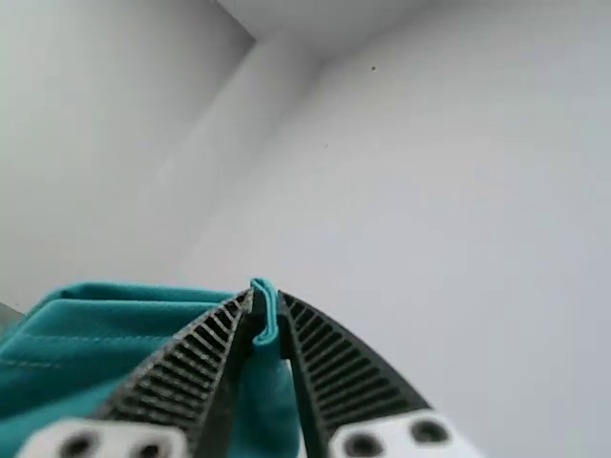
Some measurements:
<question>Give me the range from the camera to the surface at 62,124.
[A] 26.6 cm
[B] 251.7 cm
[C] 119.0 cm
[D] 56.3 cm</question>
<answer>[C]</answer>
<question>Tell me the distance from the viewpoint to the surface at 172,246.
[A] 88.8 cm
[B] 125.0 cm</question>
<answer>[B]</answer>
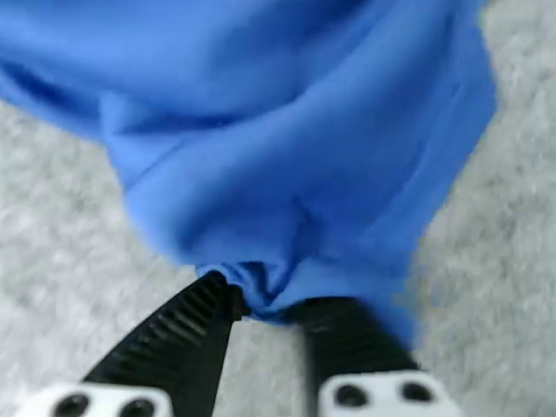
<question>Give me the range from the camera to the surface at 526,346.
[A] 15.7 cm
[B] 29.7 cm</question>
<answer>[A]</answer>
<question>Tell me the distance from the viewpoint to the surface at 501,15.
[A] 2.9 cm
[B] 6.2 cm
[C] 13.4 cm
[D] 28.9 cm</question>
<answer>[C]</answer>
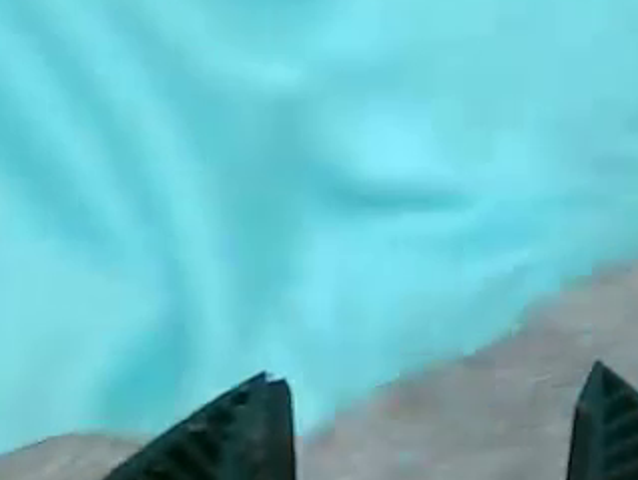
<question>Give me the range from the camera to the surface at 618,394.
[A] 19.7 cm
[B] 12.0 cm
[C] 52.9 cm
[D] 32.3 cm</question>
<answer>[B]</answer>
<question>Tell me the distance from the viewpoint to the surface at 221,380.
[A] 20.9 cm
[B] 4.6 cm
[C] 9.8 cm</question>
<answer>[A]</answer>
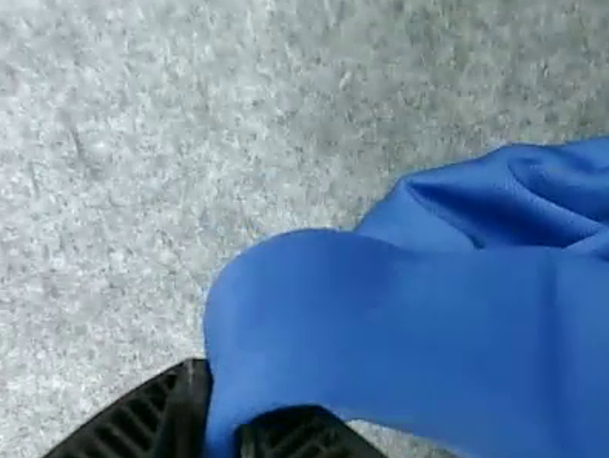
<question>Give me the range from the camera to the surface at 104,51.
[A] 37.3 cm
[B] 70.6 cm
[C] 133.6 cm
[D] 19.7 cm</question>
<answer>[D]</answer>
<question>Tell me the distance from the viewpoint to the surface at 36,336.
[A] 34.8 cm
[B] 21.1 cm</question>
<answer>[B]</answer>
